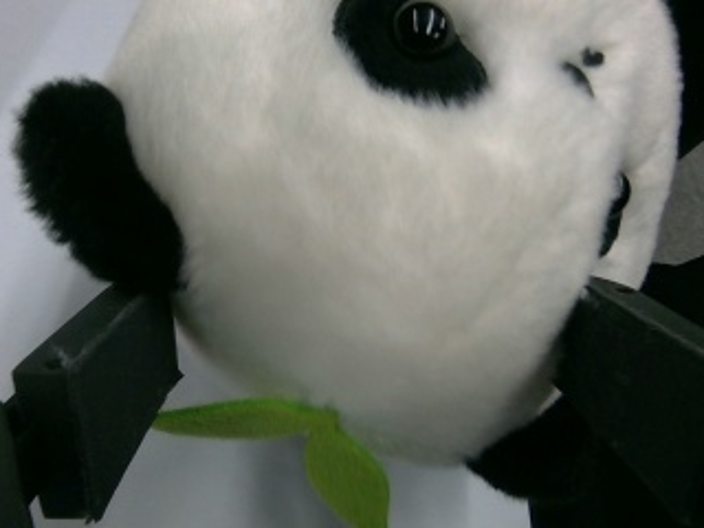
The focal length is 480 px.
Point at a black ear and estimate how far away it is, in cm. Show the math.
Position in the image: (106, 214)
Endpoints: (43, 217), (139, 172)
Span in pixels = sqrt((139 - 43)^2 + (217 - 172)^2) = 106 px
Real span ≈ 1.6 cm
Depth = focal length * real span / span in pixels = 480 * 1.6 / 106 = 7.2 cm
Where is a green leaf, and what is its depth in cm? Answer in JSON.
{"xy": [247, 419], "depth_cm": 9.1}
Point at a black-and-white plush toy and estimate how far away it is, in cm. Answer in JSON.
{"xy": [394, 157], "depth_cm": 7.7}
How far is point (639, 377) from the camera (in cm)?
6.9
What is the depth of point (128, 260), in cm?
7.8
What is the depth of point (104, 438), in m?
0.07
